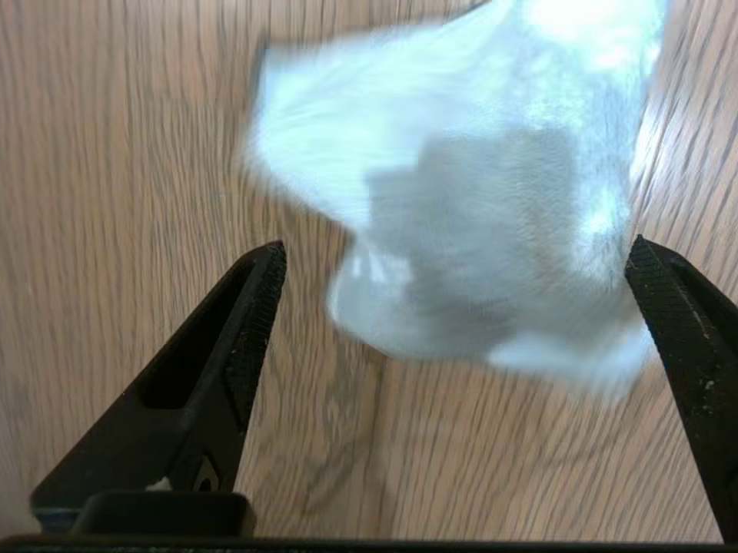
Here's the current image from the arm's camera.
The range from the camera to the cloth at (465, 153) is 221 mm.
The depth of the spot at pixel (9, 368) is 354 mm.
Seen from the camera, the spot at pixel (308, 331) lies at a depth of 290 mm.
